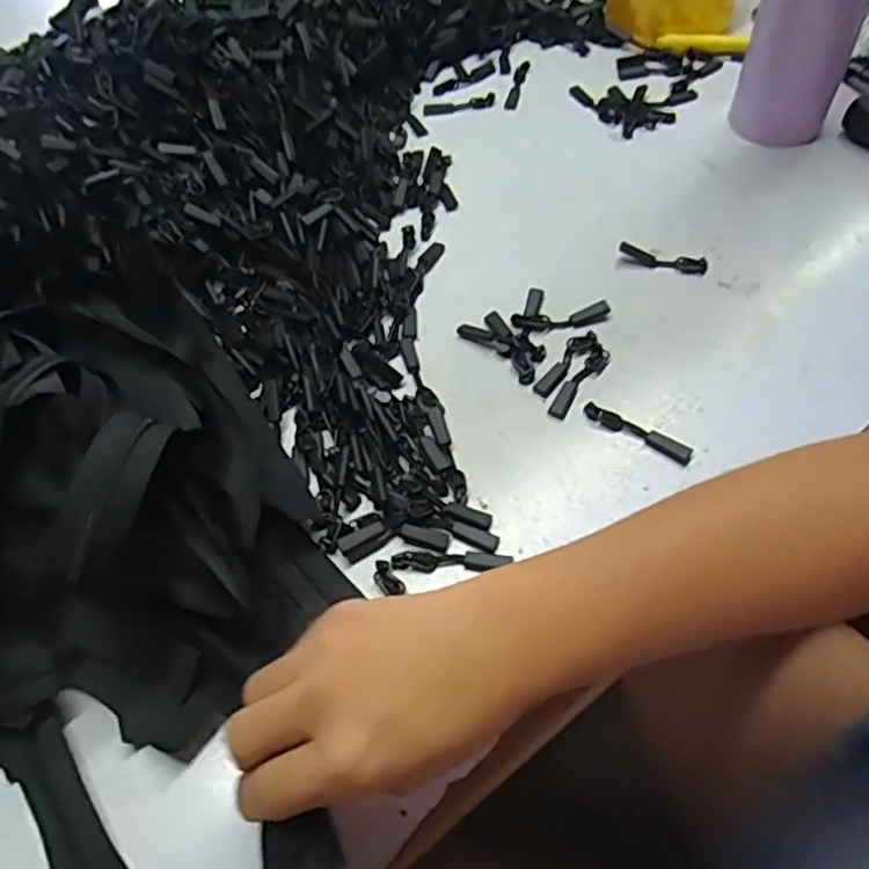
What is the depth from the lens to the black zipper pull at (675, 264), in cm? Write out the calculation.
Opposite edges: (619, 251), (707, 269)
Real size parallel to the image plane ≈ 5.6 cm
Apparent size = √((707 − 619)² + (269 − 251)²) = 90 px
Focal length ≈ 720 px
Depth = focal length × real size / apparent size = 720 × 5.6 / 90 = 44.8 cm
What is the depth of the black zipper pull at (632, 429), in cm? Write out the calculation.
Opposite edges: (583, 407), (691, 458)
Real size parallel to the image plane ≈ 6.4 cm
Apparent size = √((691 − 583)² + (458 − 407)²) = 119 px
Depth = focal length × real size / apparent size = 720 × 6.4 / 119 = 38.7 cm
